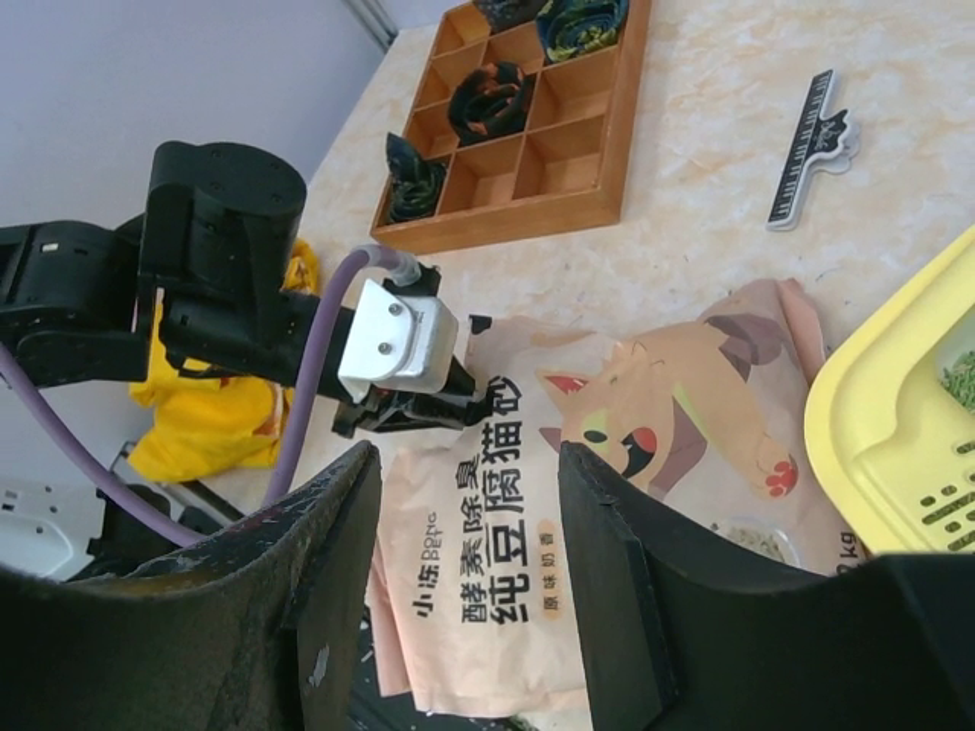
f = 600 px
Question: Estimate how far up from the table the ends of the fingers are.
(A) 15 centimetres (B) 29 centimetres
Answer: B

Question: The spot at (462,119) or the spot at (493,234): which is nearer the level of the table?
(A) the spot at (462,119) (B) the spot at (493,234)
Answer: B

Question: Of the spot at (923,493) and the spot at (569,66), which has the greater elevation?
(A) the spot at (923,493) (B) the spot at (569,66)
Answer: A

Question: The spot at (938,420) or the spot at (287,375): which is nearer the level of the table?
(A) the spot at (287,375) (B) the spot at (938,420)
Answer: B

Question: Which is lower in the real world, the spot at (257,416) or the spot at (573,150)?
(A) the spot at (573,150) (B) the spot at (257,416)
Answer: A

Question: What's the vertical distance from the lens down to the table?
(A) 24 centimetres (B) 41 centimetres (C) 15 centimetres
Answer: B

